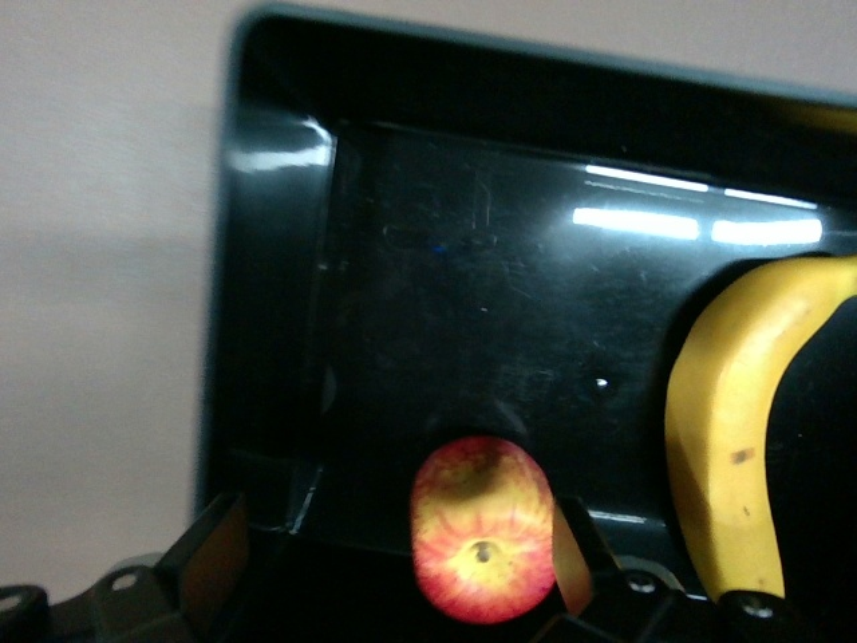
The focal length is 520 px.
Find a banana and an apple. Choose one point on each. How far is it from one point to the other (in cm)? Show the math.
Banana: pixel (739, 348), depth ≈ 21.9 cm
Apple: pixel (480, 494), depth ≈ 20.8 cm
Difference in the image plane ≈ 12.6 cm
Depth difference = 21.9 − 20.8 = 1.1 cm
Distance = √(difference in the image plane² + depth difference²) = √(12.6² + 1.1²) = 12.6 cm
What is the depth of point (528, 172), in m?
0.243
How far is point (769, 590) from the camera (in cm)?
23.9
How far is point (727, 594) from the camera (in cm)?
10.1
